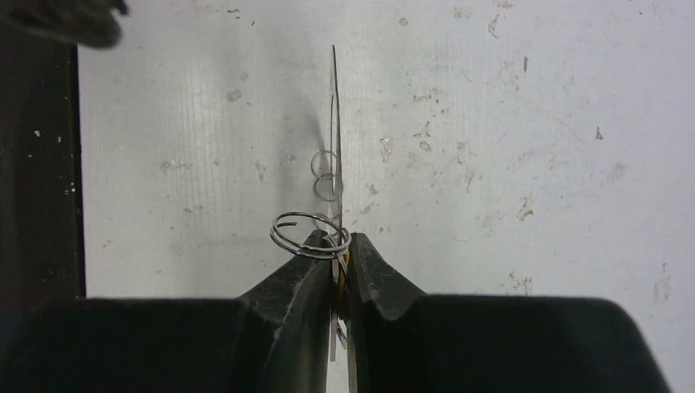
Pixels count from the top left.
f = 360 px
Find the distance between pixel (179, 97) and the camera.
(1) 155mm
(2) 261mm
(3) 440mm
2
From the camera, how far is pixel (38, 88)?
(1) 247mm
(2) 142mm
1
Depth estimate for pixel (354, 184), please.
(1) 592mm
(2) 283mm
2
Not the pixel distance, the real one: how far is pixel (247, 268) from pixel (179, 97)?
(1) 138mm
(2) 274mm
(3) 545mm
(4) 1083mm
1
Now find how far pixel (571, 129) is from pixel (38, 88).
(1) 417mm
(2) 1728mm
(3) 849mm
1
How far away from the viewer does pixel (191, 277) sit?
(1) 134mm
(2) 270mm
2
